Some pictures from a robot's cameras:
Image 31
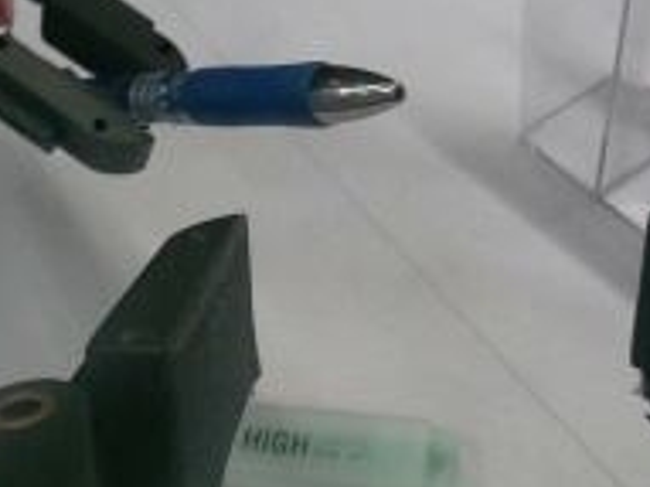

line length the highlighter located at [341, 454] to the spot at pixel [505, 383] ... 5.5 cm
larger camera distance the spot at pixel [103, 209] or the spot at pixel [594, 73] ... the spot at pixel [103, 209]
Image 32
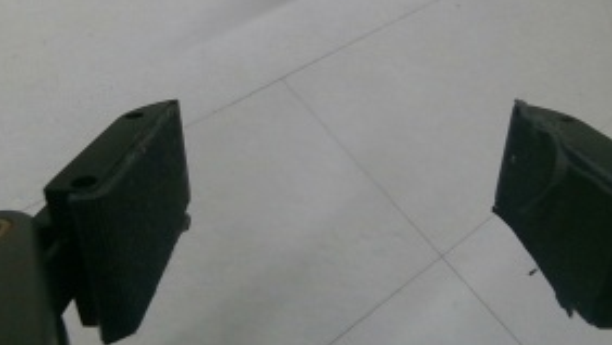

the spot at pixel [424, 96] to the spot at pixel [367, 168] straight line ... 4.3 cm
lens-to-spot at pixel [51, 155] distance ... 16.6 cm
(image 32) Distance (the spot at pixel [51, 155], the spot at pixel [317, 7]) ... 12.6 cm
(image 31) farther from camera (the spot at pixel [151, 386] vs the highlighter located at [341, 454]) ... the highlighter located at [341, 454]
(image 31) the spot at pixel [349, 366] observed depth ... 23.1 cm
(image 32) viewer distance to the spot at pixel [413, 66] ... 19.7 cm
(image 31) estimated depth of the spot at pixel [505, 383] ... 21.8 cm
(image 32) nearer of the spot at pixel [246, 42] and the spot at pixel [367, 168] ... the spot at pixel [367, 168]
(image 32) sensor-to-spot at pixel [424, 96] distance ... 18.9 cm
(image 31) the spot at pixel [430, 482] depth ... 19.2 cm
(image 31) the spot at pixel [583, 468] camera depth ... 19.9 cm
